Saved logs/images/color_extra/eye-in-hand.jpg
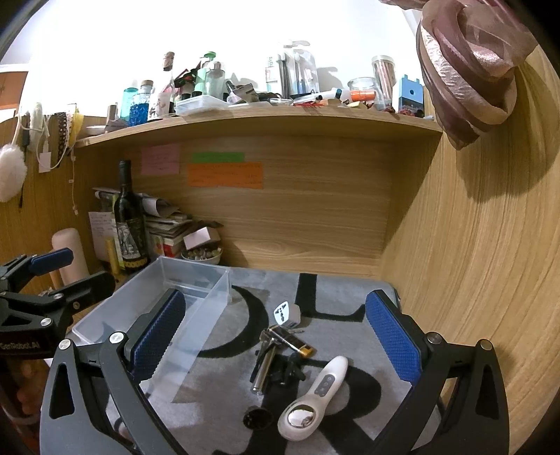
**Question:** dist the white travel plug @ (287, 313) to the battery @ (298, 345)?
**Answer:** Close to 5.8 cm.

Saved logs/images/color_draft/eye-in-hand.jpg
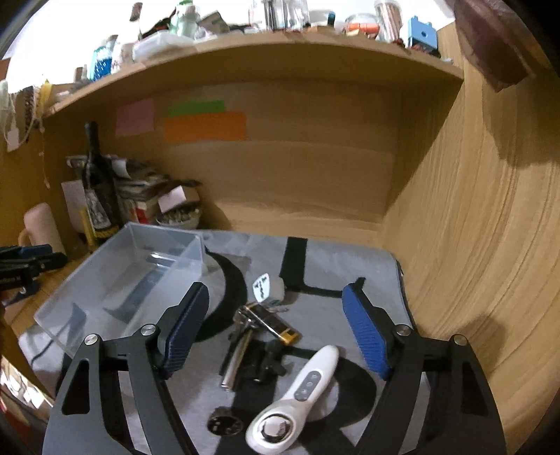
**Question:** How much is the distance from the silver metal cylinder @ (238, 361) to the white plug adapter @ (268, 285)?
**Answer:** About 11.1 cm.

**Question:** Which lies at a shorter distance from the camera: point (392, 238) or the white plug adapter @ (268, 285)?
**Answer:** That would be the white plug adapter @ (268, 285).

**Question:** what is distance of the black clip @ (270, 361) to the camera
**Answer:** About 20.9 cm.

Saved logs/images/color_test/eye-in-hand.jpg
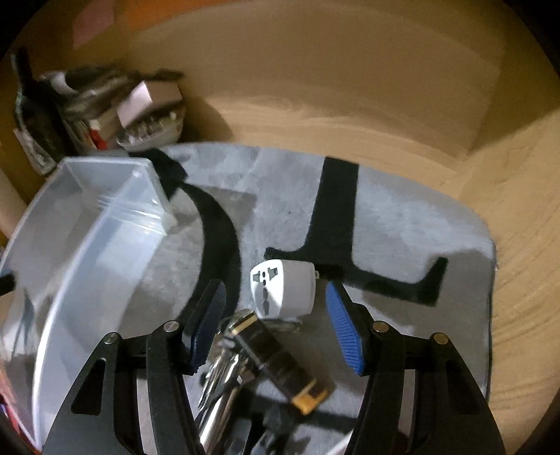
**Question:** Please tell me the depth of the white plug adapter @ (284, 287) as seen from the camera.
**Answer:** I'd estimate 12.1 cm.

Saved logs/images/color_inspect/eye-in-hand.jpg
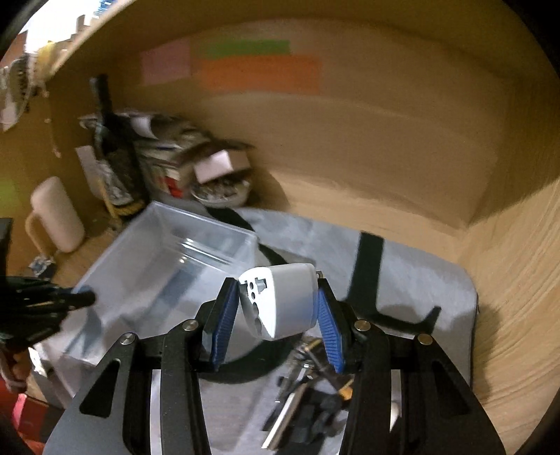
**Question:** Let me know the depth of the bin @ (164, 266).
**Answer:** About 28.6 cm from the camera.

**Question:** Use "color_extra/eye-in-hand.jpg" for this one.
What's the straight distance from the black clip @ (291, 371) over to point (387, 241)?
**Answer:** Estimated: 38.6 cm.

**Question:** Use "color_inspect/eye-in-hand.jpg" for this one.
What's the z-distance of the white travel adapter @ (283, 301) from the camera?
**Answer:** Its depth is about 9.7 cm.

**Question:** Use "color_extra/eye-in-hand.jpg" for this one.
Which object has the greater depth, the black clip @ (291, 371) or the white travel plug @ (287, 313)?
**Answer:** My answer is the white travel plug.

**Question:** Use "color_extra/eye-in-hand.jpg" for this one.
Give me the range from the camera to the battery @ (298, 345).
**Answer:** Approximately 29.5 cm.

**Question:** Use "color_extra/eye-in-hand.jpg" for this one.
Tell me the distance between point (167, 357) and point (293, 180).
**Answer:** Roughly 44.5 cm in a straight line.

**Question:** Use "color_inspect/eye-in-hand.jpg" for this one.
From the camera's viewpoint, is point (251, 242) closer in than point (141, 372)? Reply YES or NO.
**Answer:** NO.

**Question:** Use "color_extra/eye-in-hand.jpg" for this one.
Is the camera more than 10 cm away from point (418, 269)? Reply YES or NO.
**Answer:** YES.

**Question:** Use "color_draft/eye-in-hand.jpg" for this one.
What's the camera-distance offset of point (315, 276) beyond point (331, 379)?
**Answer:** Estimated 16.3 cm.

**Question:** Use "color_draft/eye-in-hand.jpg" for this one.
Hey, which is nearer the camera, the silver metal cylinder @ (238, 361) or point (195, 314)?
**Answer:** Point (195, 314), it seems.

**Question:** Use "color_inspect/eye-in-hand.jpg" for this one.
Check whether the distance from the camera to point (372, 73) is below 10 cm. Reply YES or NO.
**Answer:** NO.

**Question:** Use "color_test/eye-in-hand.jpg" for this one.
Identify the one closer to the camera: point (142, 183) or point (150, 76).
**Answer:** I'd say point (142, 183).

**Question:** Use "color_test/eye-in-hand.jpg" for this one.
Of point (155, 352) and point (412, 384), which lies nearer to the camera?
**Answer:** Looks like point (155, 352).

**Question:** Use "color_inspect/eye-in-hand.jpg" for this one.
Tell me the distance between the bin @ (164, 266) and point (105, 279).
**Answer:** That's roughly 9.5 cm.

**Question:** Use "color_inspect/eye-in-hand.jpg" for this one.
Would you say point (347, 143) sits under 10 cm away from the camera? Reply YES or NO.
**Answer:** NO.

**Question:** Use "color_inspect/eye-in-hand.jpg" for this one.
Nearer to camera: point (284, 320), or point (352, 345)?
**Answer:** It looks like point (352, 345) is nearer.

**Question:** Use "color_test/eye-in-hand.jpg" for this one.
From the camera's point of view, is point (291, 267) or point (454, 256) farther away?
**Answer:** Point (454, 256).

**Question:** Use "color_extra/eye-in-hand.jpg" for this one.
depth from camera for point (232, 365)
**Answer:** Looks like 26.5 cm.

